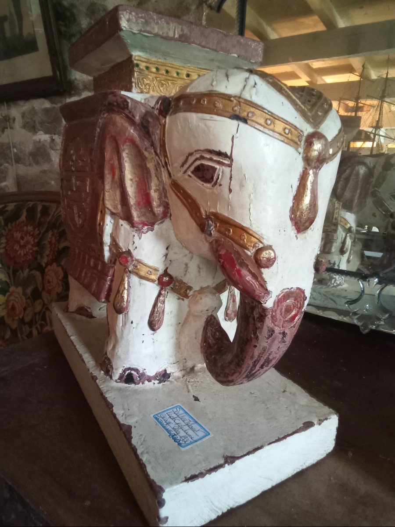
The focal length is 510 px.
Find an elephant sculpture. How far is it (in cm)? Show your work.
Pixel: (197, 219)
Endpoints: (152, 380), (239, 69)
Span in the image = sqrt((239 - 152)^2 + (380 - 69)^2) = 323 px
Physical span ≈ 37.0 cm
Depth = focal length * physical span / span in the image = 510 * 37.0 / 323 = 58.4 cm
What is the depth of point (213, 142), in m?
0.509
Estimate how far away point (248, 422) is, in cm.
63.1
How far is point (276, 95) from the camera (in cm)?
50.0
